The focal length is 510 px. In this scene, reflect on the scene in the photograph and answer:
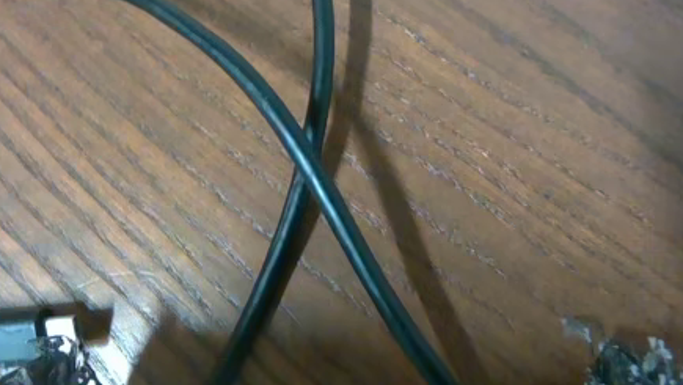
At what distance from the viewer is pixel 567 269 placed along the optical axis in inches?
4.20

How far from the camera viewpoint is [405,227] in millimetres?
112

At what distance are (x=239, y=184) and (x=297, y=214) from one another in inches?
0.62

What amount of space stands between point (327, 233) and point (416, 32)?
52 millimetres

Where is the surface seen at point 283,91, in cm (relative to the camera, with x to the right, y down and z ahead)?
(-1.4, -2.4, 12.2)

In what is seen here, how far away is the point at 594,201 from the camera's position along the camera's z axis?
110 mm

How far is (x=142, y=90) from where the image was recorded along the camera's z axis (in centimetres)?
12.5

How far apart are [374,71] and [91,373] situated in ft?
0.307

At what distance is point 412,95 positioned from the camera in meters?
0.119

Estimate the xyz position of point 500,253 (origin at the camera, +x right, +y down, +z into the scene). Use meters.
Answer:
(0.033, 0.013, 0.109)

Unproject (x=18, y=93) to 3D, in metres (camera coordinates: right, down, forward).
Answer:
(-0.083, -0.025, 0.128)

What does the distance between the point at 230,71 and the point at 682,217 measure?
103mm

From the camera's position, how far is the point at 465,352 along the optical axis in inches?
4.11

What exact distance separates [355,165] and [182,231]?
0.042 meters

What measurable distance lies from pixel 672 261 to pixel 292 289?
0.079 meters

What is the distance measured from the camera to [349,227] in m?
0.108

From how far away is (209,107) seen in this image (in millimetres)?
122

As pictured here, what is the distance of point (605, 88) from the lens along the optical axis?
0.115m
